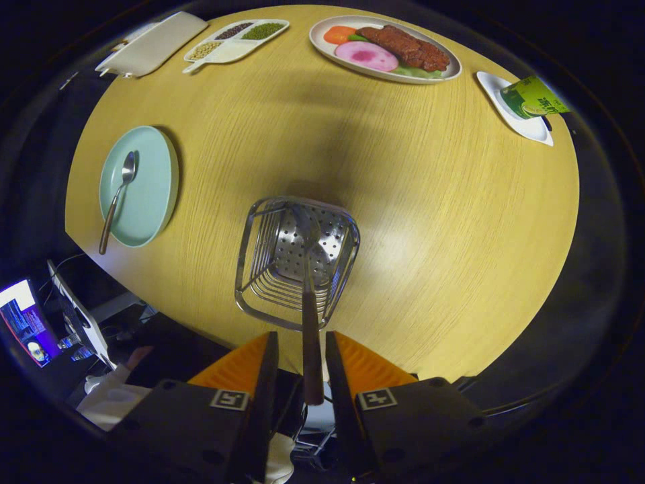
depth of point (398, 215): 222 millimeters.
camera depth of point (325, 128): 207 millimeters.
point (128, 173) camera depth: 233 millimeters.
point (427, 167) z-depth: 204 millimeters.
